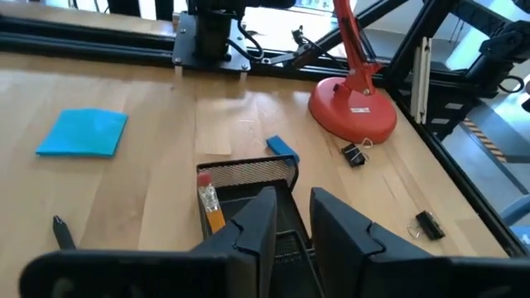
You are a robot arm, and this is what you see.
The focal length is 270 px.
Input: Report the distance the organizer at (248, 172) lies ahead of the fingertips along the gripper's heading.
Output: 16.8 cm
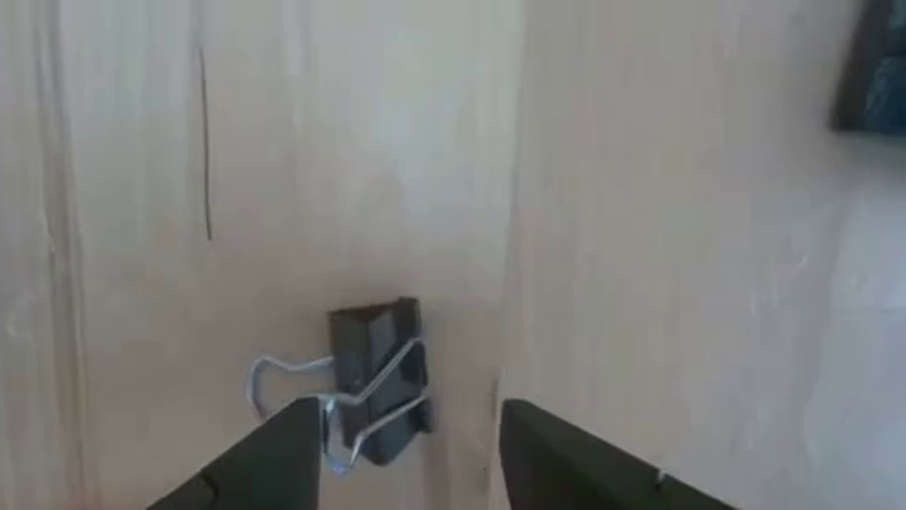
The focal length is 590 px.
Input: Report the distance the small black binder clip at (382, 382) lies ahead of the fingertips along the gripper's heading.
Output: 2.5 cm
